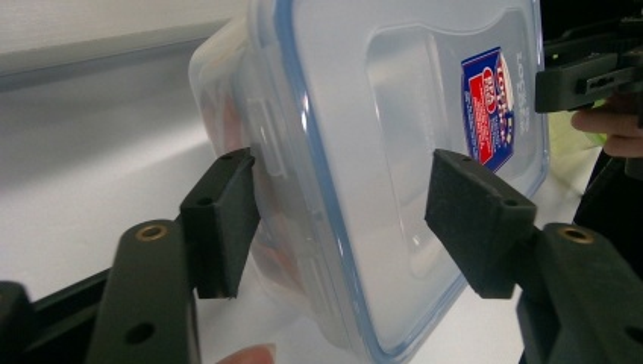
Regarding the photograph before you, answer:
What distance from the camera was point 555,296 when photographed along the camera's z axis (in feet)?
0.202

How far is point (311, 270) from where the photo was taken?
0.341 ft

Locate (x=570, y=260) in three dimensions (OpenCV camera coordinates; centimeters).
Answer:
(4.9, 1.5, 6.4)

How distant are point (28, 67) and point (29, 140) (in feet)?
0.107

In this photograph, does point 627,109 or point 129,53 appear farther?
point 627,109

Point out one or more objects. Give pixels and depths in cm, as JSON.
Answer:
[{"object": "lid", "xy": [410, 99], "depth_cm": 13.0}]

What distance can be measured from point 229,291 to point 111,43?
14.1cm

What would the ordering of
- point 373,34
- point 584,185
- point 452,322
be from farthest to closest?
point 584,185 → point 452,322 → point 373,34

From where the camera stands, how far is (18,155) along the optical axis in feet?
0.414

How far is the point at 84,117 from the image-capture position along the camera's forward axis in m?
0.143

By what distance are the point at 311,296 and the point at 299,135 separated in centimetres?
5.5

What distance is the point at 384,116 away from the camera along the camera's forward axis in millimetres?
118

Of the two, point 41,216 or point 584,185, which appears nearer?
point 41,216

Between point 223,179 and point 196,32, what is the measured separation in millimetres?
138

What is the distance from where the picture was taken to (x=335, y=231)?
9.6 centimetres

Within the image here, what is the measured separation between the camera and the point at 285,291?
0.472 ft

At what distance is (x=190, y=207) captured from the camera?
2.96 inches

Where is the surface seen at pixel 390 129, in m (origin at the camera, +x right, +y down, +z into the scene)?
(0.025, -0.019, 0.121)
